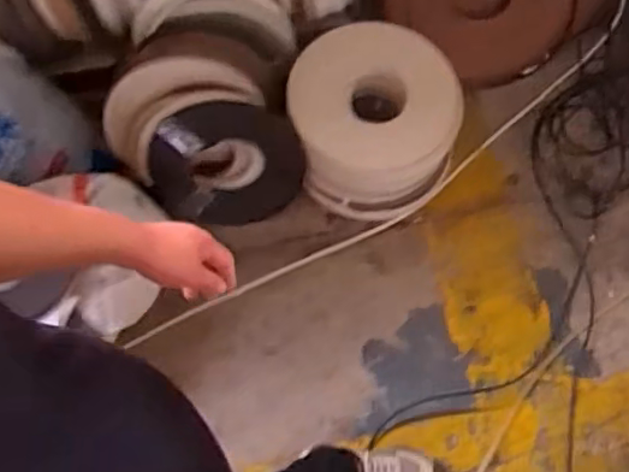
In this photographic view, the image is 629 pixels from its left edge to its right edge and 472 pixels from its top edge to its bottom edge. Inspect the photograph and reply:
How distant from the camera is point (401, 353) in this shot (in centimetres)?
152.6

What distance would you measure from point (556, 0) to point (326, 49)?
23.44 inches

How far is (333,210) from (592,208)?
2.096 ft

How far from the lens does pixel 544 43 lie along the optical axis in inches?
66.28

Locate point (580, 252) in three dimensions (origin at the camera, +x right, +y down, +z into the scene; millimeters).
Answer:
(647, 39, 1597)

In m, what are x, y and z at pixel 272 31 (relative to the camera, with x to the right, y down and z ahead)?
(-0.084, -0.438, 1.516)

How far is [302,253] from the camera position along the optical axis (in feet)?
5.363

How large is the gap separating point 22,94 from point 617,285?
4.412 feet

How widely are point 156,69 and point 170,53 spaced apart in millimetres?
43

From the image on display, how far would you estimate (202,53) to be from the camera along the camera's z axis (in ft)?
4.795

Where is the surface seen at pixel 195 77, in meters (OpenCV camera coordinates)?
(-0.235, -0.322, 1.457)

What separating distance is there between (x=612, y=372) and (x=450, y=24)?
0.928 m

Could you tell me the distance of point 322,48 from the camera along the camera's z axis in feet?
5.061

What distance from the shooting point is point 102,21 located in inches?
59.63

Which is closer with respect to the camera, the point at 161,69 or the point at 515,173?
the point at 161,69

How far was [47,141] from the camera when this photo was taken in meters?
1.477

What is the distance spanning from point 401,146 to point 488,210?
1.045 ft

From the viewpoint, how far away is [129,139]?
1500 millimetres

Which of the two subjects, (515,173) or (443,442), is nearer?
(443,442)

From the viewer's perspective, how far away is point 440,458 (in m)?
1.454

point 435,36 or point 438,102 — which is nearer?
point 438,102
